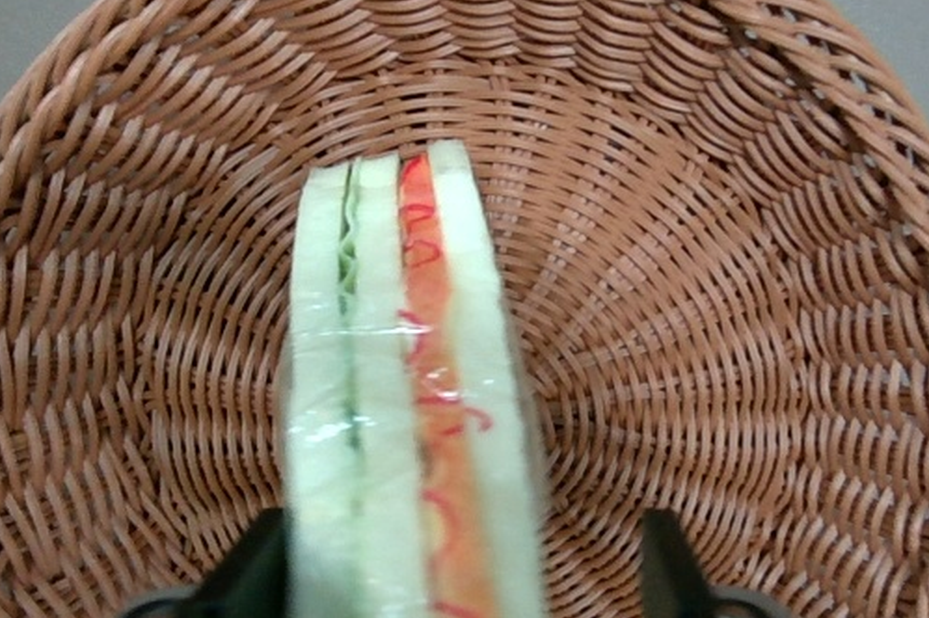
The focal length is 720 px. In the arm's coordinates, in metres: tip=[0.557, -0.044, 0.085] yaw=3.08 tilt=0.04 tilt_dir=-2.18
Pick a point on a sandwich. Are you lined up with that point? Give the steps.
Sandwich: at (416, 460)
Where the gripper would land: (474, 533)
Gap right in the image ≈ -0.012 m
Gap up in the image ≈ 0.019 m
Image right, in the arm's axes = (cos(yaw), sin(yaw)) = (cos(3.08), sin(3.08)) = (-0.998, 0.062)
Image up, in the arm's axes = (-sin(yaw), cos(yaw)) = (-0.062, -0.998)
Move = gap right × image right + gap up × image up = -0.012 × (-0.998, 0.062) + 0.019 × (-0.062, -0.998) = (0.011, -0.020) m
Target = tip + move = (0.557, -0.044) + (0.011, -0.020) = (0.568, -0.064) m
Distance to move = √(0.011² + (-0.020)²) = 0.023 m
Lined up (within 0.02 m)? 0.023 ≥ 0.02, so no
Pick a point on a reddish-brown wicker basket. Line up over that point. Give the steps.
Reddish-brown wicker basket: at (766, 255)
Where the gripper would land: (474, 533)
Gap right in the image ≈ 0.090 m
Gap up in the image ≈ 0.057 m
Image right, in the arm's axes = (cos(yaw), sin(yaw)) = (cos(3.08), sin(3.08)) = (-0.998, 0.062)
Image up, in the arm's axes = (-sin(yaw), cos(yaw)) = (-0.062, -0.998)
Move = gap right × image right + gap up × image up = 0.090 × (-0.998, 0.062) + 0.057 × (-0.062, -0.998) = (-0.093, -0.051) m
Target = tip + move = (0.557, -0.044) + (-0.093, -0.051) = (0.464, -0.095) m
Distance to move = √((-0.093)² + (-0.051)²) = 0.106 m
Lined up before the move (within 0.02 m)? 0.106 ≥ 0.02, so no
